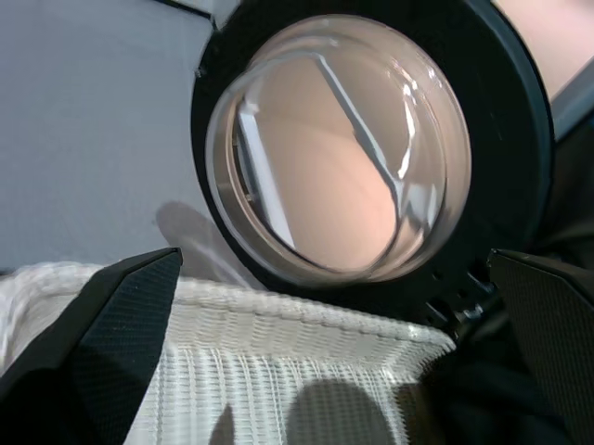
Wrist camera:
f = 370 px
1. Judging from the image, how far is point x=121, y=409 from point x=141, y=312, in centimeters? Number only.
2.1
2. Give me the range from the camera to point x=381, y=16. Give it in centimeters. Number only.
31.2
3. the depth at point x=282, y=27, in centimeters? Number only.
37.0
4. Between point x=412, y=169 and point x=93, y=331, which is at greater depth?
point x=412, y=169
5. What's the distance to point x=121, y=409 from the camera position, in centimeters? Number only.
7.5
